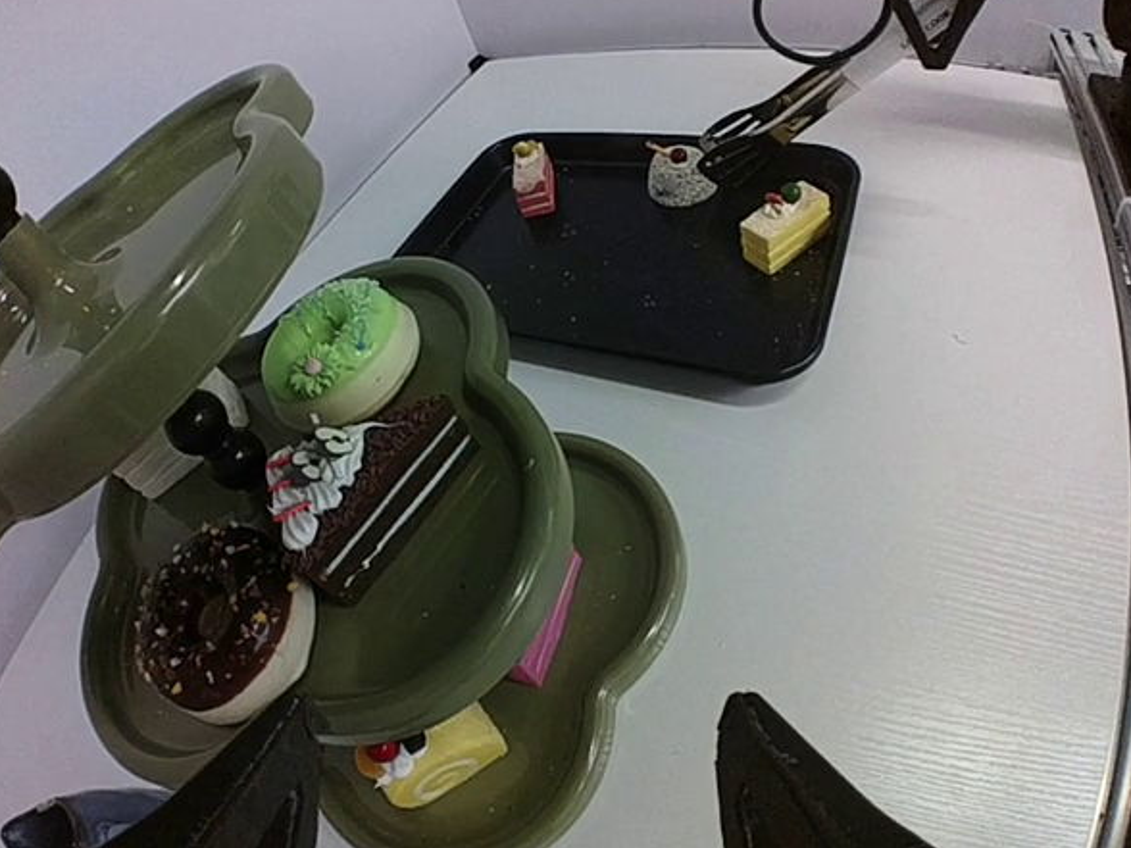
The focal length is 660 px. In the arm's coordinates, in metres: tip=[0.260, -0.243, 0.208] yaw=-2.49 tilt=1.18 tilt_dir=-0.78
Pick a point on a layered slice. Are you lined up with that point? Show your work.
Layered slice: pixel (379, 491)
Going straight down, the gripper lands at: (669, 813)
Offset right in the picture ≈ -0.061 m
Offset up in the picture ≈ 0.084 m
Picture right, in the arm's axes = (cos(yaw), sin(yaw)) = (cos(-2.49), sin(-2.49)) = (-0.795, -0.606)
Picture up, in the arm's axes = (-sin(yaw), cos(yaw)) = (0.606, -0.795)
Move = offset right * picture right + offset up * picture up = -0.061 * (-0.795, -0.606) + 0.084 * (0.606, -0.795) = (0.099, -0.030) m
New position = tip + move = (0.260, -0.243) + (0.099, -0.030) = (0.359, -0.273) m
Distance to move = sqrt(0.099^2 + (-0.030)^2) = 0.103 m
Lined up (within 0.02 m)? 0.103 >= 0.02, so no
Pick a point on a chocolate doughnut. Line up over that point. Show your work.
Chocolate doughnut: pixel (216, 614)
Going straight down, the gripper lands at: (669, 813)
Offset right in the picture ≈ -0.118 m
Offset up in the picture ≈ 0.047 m
Picture right, in the arm's axes = (cos(yaw), sin(yaw)) = (cos(-2.49), sin(-2.49)) = (-0.795, -0.606)
Picture up, in the arm's axes = (-sin(yaw), cos(yaw)) = (0.606, -0.795)
Move = offset right * picture right + offset up * picture up = -0.118 * (-0.795, -0.606) + 0.047 * (0.606, -0.795) = (0.122, 0.034) m
New position = tip + move = (0.260, -0.243) + (0.122, 0.034) = (0.382, -0.209) m
Distance to move = sqrt(0.122^2 + 0.034^2) = 0.127 m
Lined up before moving (within 0.02 m)? 0.127 >= 0.02, so no
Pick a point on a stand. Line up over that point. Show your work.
Stand: pixel (476, 589)
Going straight down, the gripper lands at: (669, 813)
Offset right in the picture ≈ -0.037 m
Offset up in the picture ≈ 0.060 m
Picture right, in the arm's axes = (cos(yaw), sin(yaw)) = (cos(-2.49), sin(-2.49)) = (-0.795, -0.606)
Picture up, in the arm's axes = (-sin(yaw), cos(yaw)) = (0.606, -0.795)
Move = offset right * picture right + offset up * picture up = -0.037 * (-0.795, -0.606) + 0.060 * (0.606, -0.795) = (0.066, -0.025) m
New position = tip + move = (0.260, -0.243) + (0.066, -0.025) = (0.326, -0.268) m
Distance to move = sqrt(0.066^2 + (-0.025)^2) = 0.071 m
Lined up before moving (within 0.02 m)? 0.071 >= 0.02, so no
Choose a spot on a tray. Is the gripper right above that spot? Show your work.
Tray: pixel (639, 299)
Going straight down, the gripper lands at: (669, 813)
Offset right in the picture ≈ 0.017 m (measured parallel to the ground, though from here the point appears left of the landing spot)
Offset up in the picture ≈ 0.316 m
Picture right, in the arm's axes = (cos(yaw), sin(yaw)) = (cos(-2.49), sin(-2.49)) = (-0.795, -0.606)
Picture up, in the arm's axes = (-sin(yaw), cos(yaw)) = (0.606, -0.795)
Move = offset right * picture right + offset up * picture up = 0.017 * (-0.795, -0.606) + 0.316 * (0.606, -0.795) = (0.178, -0.262) m
New position = tip + move = (0.260, -0.243) + (0.178, -0.262) = (0.438, -0.505) m
Distance to move = sqrt(0.178^2 + (-0.262)^2) = 0.317 m
Lined up (within 0.02 m)? 0.317 >= 0.02, so no
